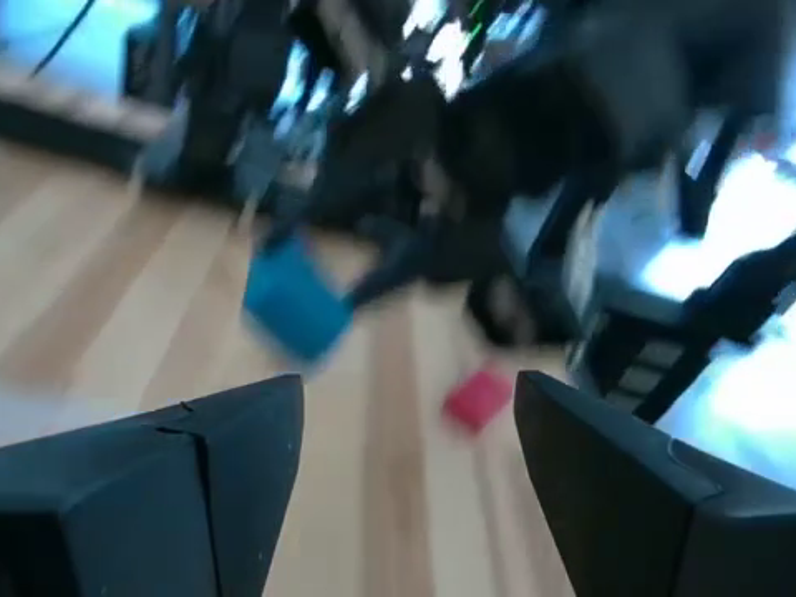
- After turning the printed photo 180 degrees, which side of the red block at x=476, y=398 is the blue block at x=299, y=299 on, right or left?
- Right.
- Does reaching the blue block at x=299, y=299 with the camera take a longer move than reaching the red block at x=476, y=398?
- No.
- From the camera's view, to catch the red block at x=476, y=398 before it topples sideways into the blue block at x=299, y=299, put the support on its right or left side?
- Left.
